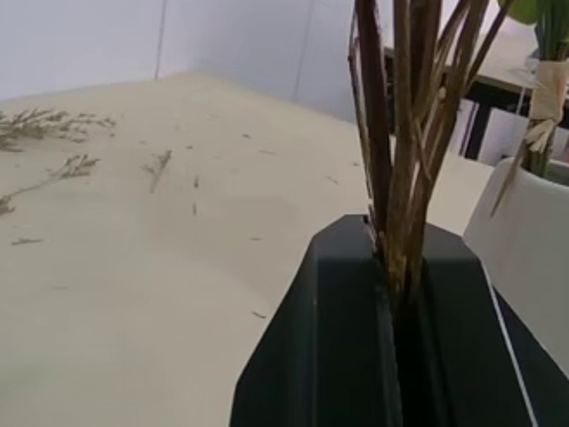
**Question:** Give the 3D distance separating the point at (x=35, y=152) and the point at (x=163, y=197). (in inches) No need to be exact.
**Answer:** Around 5 in

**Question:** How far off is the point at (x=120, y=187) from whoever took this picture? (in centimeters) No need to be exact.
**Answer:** Around 53 cm

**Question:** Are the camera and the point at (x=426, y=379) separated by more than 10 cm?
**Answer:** No

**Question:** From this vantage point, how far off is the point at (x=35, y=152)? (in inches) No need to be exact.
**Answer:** Around 22 in

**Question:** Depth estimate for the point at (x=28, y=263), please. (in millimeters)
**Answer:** Around 407 mm

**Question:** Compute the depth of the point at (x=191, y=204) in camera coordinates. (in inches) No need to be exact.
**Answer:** Around 21 in

